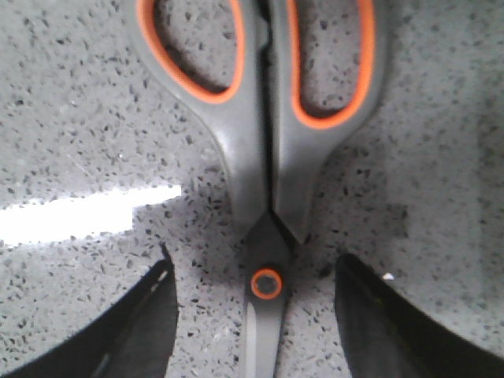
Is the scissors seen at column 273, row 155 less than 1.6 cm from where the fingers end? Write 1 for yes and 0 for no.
0
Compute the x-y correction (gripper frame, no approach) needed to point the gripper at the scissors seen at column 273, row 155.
right by 0.6 cm; up by 3.5 cm
